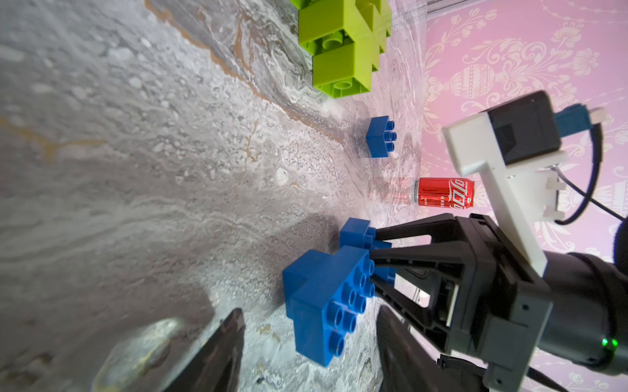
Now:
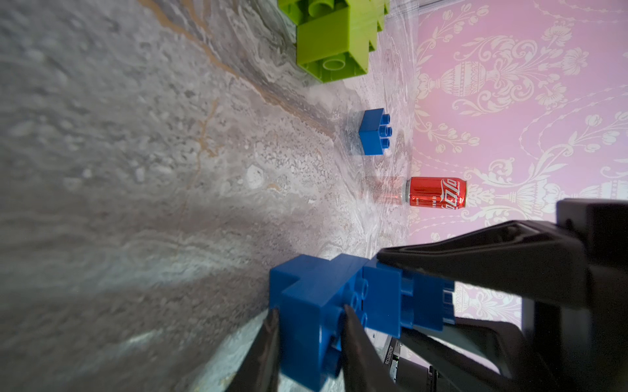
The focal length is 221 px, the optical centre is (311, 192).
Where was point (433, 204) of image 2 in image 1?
[441, 204]
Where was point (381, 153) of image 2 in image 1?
[386, 156]
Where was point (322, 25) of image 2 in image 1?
[334, 56]
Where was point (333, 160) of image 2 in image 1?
[343, 162]
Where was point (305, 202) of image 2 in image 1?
[320, 198]
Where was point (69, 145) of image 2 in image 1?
[178, 156]
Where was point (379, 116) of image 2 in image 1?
[384, 123]
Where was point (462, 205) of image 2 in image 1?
[470, 205]
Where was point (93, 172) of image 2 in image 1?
[189, 172]
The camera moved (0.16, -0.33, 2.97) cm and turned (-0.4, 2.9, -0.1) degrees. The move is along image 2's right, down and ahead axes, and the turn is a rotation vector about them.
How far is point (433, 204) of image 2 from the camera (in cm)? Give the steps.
Match in image 1: (441, 204)
Lens distortion: small
With the camera's turn undone = (441, 204) rotated by (0.4, -2.9, 0.1) degrees = (426, 202)
Disparity in x = 426 − 433 = -7 px, too small to triangulate
Depth by eye ≈ 48.6 cm
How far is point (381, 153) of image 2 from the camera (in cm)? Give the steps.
Match in image 1: (386, 156)
Lens distortion: small
With the camera's turn undone = (386, 156) rotated by (0.4, -2.9, 0.1) degrees = (374, 155)
Disparity in x = 374 − 381 = -7 px, too small to triangulate
Depth by eye ≈ 23.0 cm
